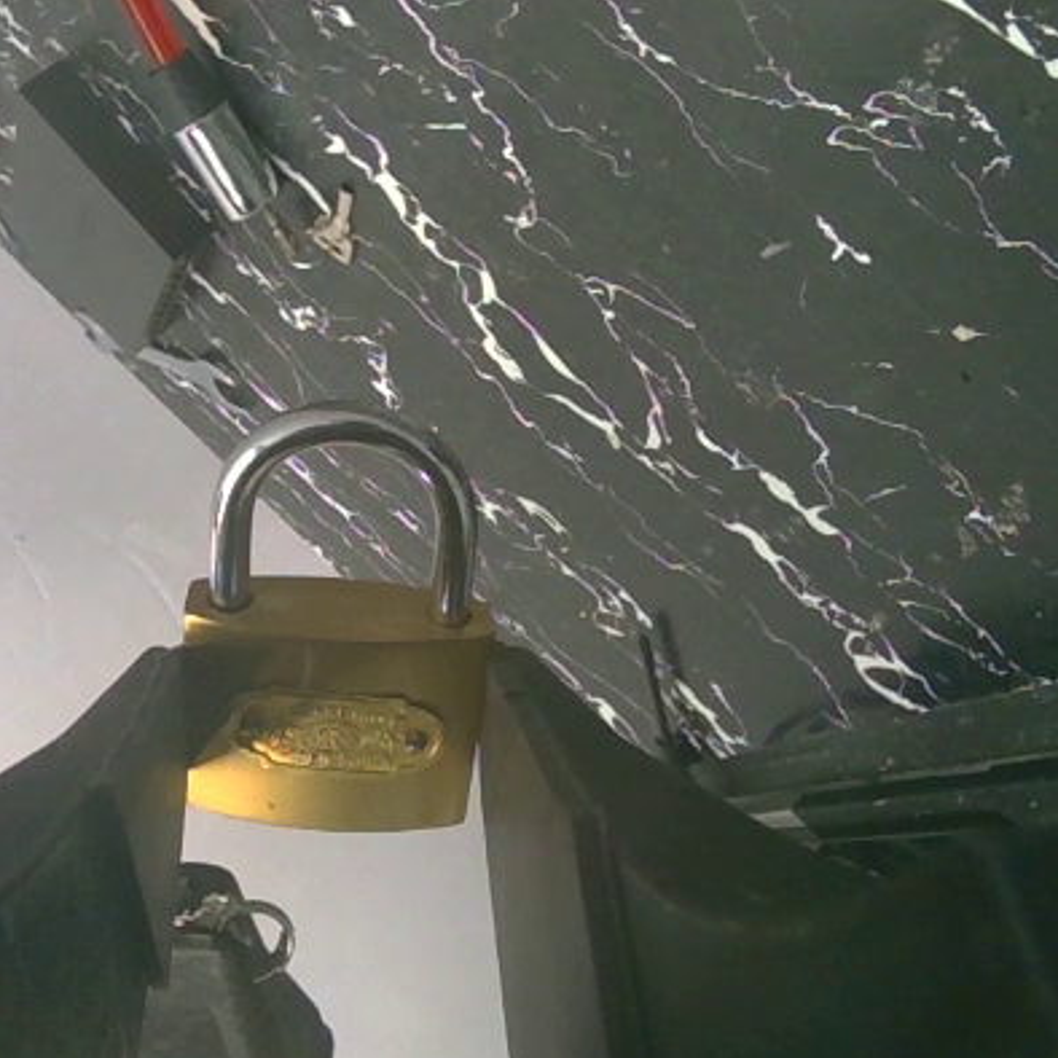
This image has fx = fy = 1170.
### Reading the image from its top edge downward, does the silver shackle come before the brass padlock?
yes

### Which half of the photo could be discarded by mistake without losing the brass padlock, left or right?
right

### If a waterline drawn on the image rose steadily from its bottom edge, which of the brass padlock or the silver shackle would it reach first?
the brass padlock

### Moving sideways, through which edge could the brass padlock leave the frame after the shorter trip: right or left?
left

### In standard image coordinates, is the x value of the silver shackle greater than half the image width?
no

